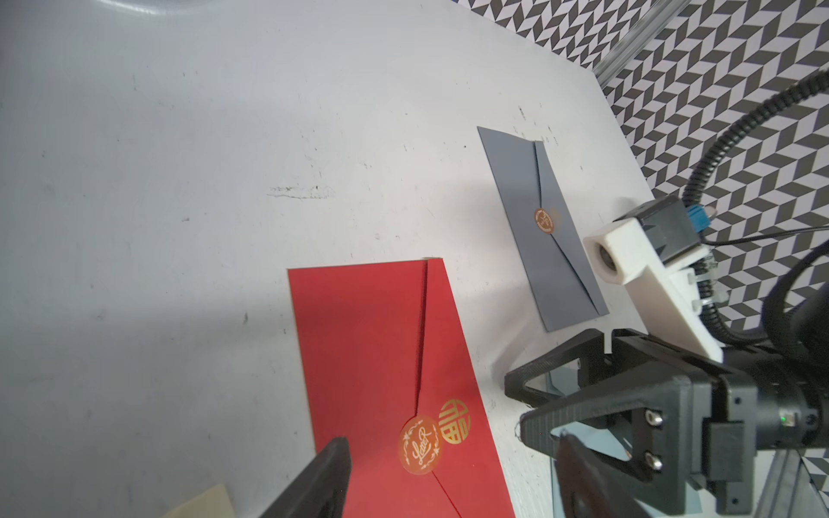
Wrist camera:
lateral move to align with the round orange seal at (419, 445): left by 0.5 in
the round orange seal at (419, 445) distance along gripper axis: 2.2 in
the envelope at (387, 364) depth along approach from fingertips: 3.3 in
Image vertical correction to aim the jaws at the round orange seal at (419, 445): down
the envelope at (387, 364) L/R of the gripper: left
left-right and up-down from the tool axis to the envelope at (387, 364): left by 1.3 in and down by 1.8 in
